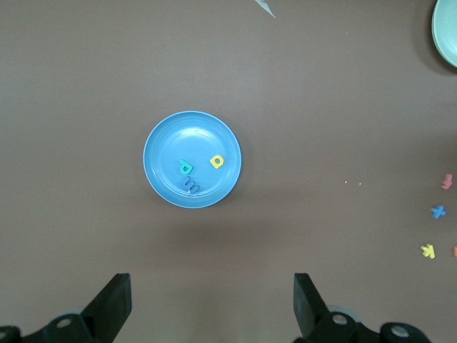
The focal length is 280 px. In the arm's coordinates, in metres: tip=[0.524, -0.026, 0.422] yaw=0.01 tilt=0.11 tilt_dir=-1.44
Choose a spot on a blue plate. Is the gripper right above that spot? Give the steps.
Blue plate: pixel (193, 153)
Where the gripper would land: (223, 165)
Offset right in the image ≈ -0.061 m
Offset up in the image ≈ 0.027 m
Image right, in the arm's axes = (cos(yaw), sin(yaw)) = (cos(0.01), sin(0.01)) = (1.000, 0.010)
Image up, in the arm's axes = (-sin(yaw), cos(yaw)) = (-0.010, 1.000)
Move = offset right × image right + offset up × image up = -0.061 × (1.000, 0.010) + 0.027 × (-0.010, 1.000) = (-0.061, 0.026) m
Goal = tip + move = (0.524, -0.026) + (-0.061, 0.026) = (0.463, 0.000) m
Length of the move = √((-0.061)² + 0.026²) = 0.066 m
Lined up (within 0.02 m)? 0.066 ≥ 0.02, so no
